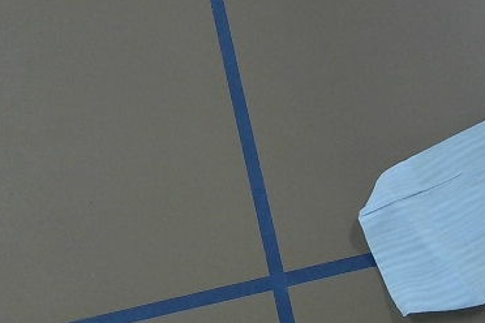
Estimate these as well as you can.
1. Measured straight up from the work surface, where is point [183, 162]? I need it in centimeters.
0.0
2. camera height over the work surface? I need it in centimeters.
41.0
